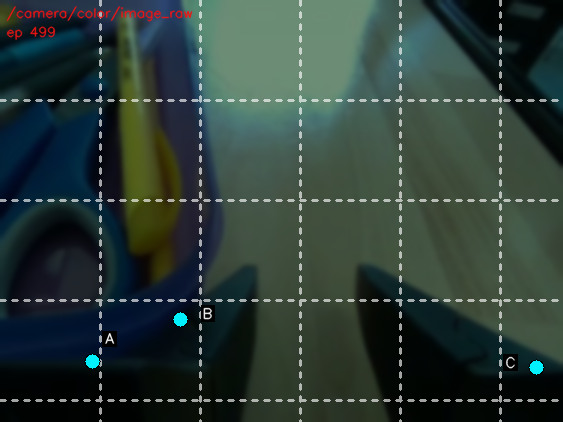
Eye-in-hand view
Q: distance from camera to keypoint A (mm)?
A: 35 mm
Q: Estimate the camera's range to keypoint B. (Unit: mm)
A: 70 mm
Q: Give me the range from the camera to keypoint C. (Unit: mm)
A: 56 mm
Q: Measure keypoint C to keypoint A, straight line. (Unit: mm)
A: 59 mm
